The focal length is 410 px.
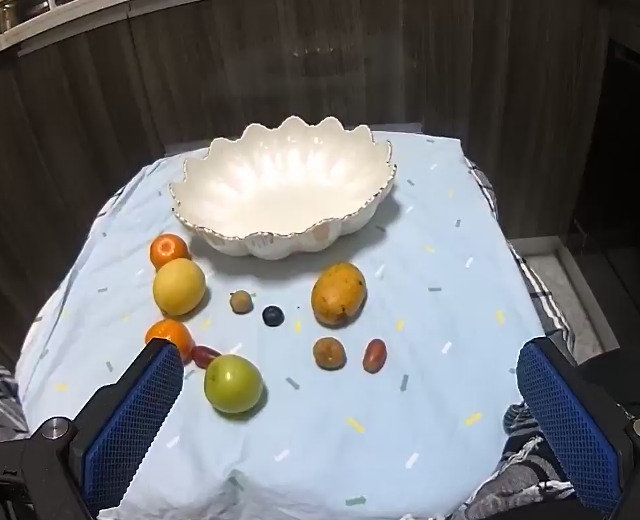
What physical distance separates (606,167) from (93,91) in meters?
1.17

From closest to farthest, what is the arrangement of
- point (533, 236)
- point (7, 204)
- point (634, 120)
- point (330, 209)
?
point (330, 209), point (634, 120), point (7, 204), point (533, 236)

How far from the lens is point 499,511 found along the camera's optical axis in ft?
0.60

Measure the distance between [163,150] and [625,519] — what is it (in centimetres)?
97.7

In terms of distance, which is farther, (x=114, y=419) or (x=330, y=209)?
(x=330, y=209)

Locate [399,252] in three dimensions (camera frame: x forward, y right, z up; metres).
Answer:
(0.450, 0.088, 0.008)

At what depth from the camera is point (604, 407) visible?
68 mm

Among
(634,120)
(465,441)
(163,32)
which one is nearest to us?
(465,441)

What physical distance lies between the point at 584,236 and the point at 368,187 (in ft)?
2.24

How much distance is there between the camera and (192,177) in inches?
20.92

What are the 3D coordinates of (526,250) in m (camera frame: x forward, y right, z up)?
(1.033, 0.571, 0.017)

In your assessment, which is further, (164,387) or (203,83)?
(203,83)

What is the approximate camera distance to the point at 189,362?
0.37m

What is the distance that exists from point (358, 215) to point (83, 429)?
374mm

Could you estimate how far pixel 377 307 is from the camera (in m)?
0.40

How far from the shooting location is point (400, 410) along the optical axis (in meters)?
0.31

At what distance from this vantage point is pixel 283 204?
1.795 feet

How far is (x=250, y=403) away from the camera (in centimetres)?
31.2

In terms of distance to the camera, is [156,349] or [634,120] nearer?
[156,349]

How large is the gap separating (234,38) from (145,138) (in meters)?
0.32

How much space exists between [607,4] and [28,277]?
1.48 metres

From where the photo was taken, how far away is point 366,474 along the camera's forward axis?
0.890 feet

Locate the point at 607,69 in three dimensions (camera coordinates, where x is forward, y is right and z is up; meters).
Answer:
(0.619, 0.591, 0.381)
